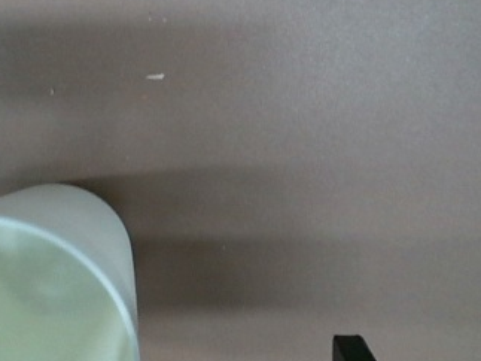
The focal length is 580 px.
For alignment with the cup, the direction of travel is left.
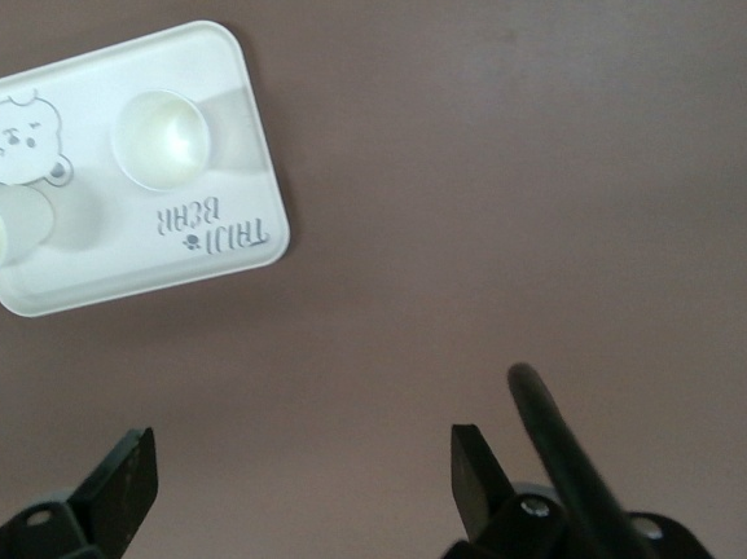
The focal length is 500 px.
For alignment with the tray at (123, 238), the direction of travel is left.
